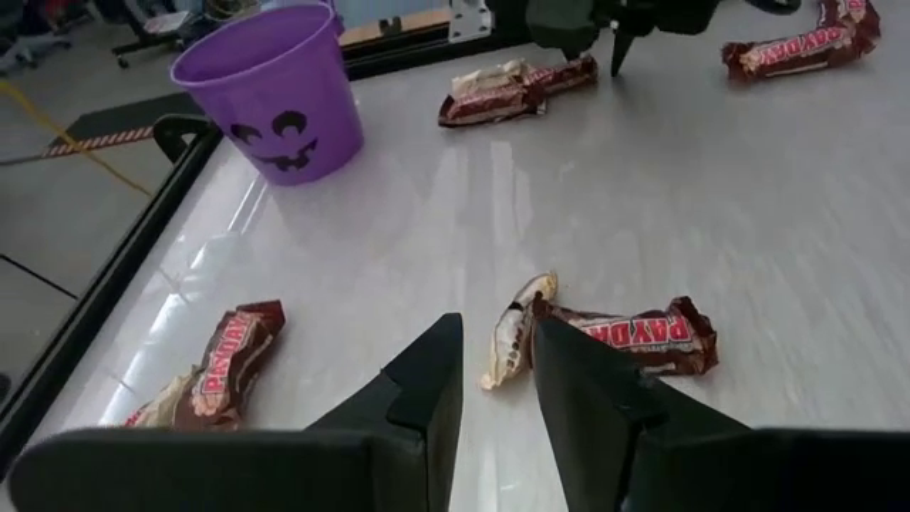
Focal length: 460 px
Prompt: From the fingertips, how far forward (along the gripper axis) is the red-brown Payday bar at pixel 829,47? Measure in metres. Leave out the unit.
Response: 0.30

Prompt: Say whether the red-brown Payday bar at pixel 829,47 is left of the gripper.
Response: No

